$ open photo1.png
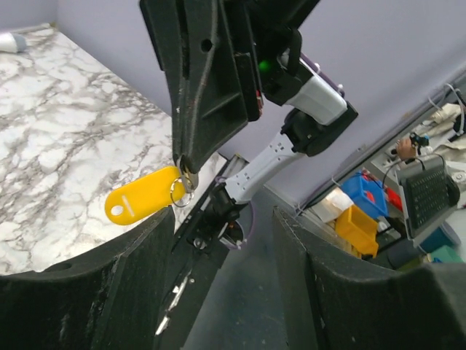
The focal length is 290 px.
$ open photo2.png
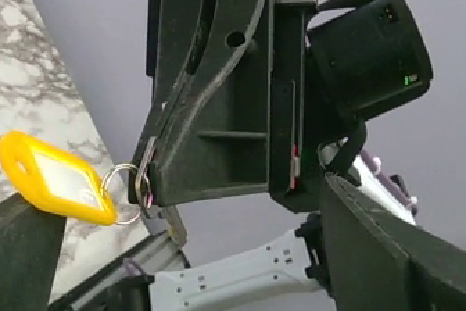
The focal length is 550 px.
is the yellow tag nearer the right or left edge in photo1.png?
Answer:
left
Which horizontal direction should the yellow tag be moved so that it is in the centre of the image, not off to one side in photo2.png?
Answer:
right
